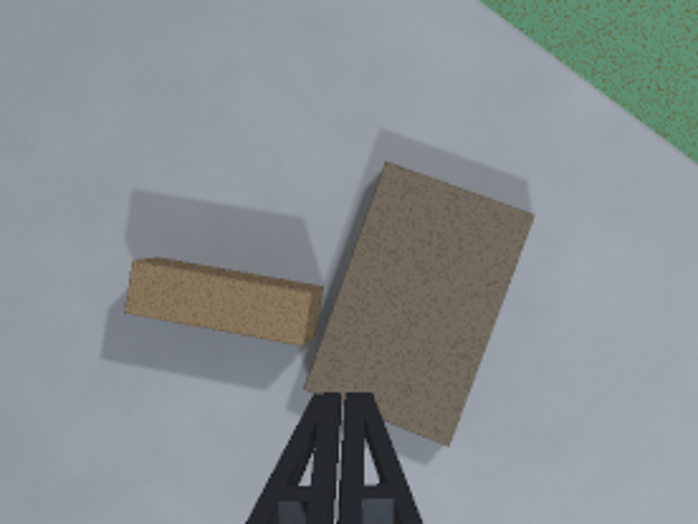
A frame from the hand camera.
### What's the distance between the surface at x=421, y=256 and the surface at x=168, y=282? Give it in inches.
About 5 inches.

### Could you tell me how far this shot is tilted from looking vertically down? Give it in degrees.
About 10 deg.

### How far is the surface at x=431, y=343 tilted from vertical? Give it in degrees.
About 90 deg.

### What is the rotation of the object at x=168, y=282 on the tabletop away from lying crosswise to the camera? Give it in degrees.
About 9 deg.

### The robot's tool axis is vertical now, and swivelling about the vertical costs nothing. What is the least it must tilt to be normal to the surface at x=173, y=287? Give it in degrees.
About 0 deg.

